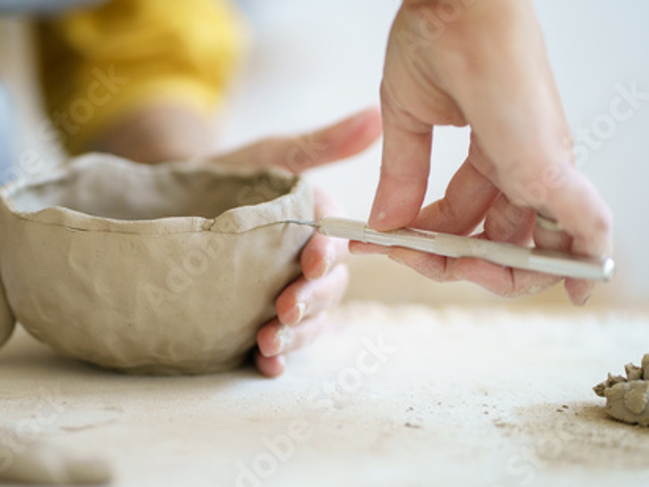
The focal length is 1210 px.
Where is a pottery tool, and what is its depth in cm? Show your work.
Position in the image: (467, 248)
Endpoints: (288, 220), (612, 270)
Span in the image = sqrt((612 - 288)^2 + (270 - 220)^2) = 328 px
Actual span ≈ 13.5 cm
Distance = focal length * actual span / span in the image = 1210 * 13.5 / 328 = 49.8 cm
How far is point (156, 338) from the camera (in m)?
0.54
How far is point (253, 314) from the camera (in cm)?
54.5
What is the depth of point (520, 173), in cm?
47.9
